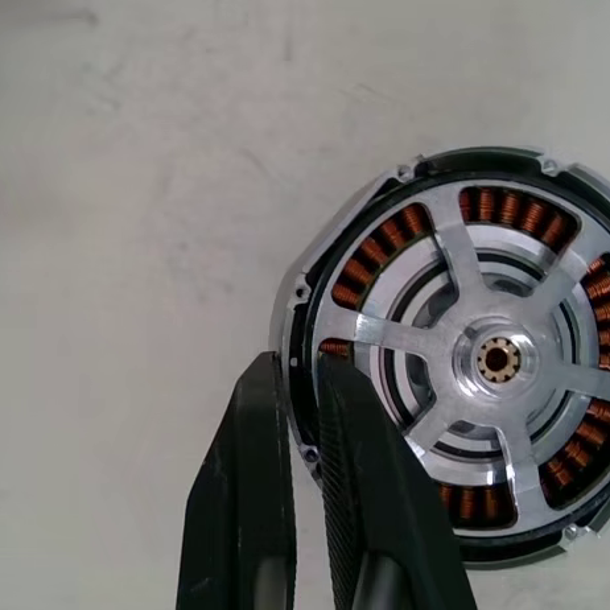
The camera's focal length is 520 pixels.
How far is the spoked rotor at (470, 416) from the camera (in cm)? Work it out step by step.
Physical size ≈ 7.7 cm
Opposite edges: (470, 149), (470, 560)
Size in pixels = 560 - 149 = 411 px
Distance from the camera = focal length × physical size / size in pixels = 520 × 7.7 / 411 = 9.7 cm
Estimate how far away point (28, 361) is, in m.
0.167
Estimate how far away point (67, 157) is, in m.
0.184
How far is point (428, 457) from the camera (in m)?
0.095
